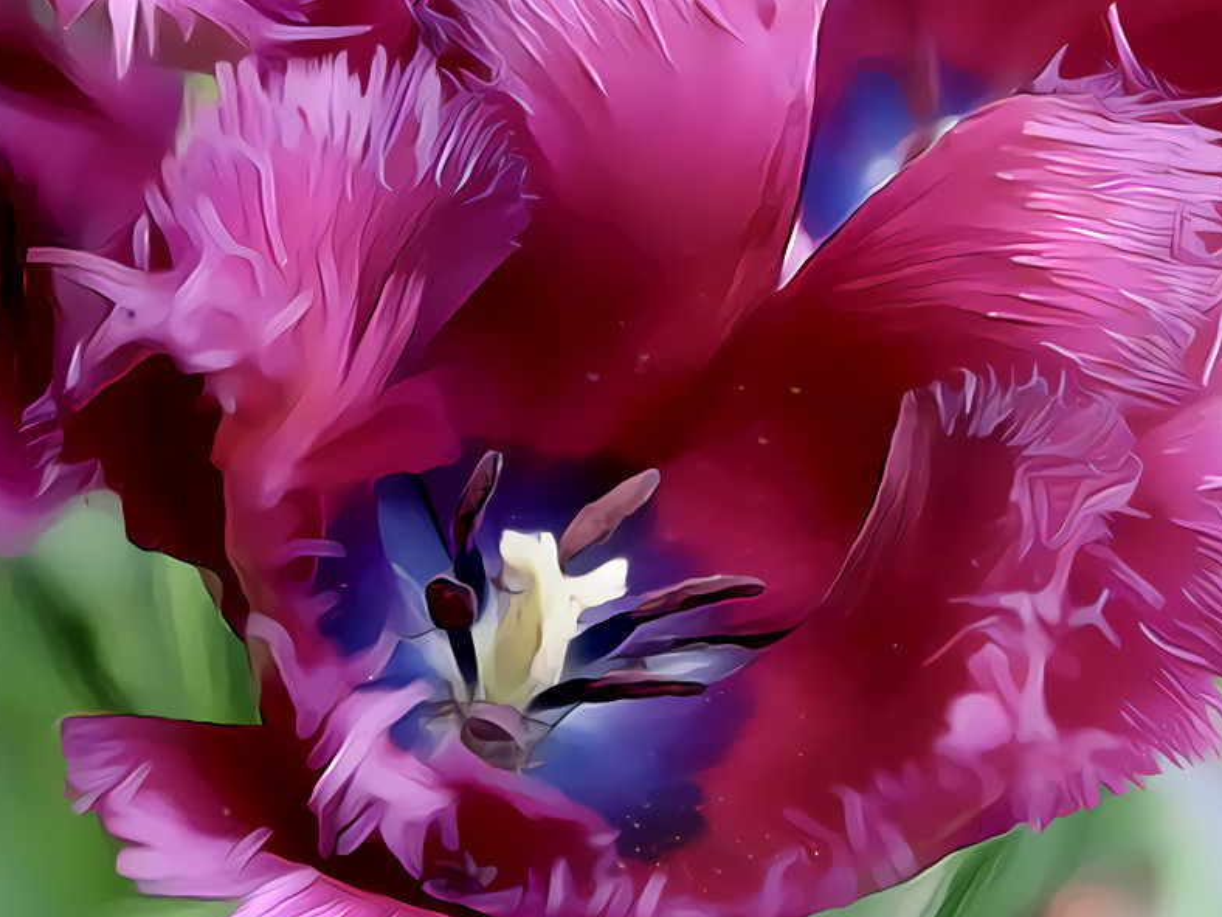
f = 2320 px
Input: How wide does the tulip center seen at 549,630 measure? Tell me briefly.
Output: I'd say 0.034 m.
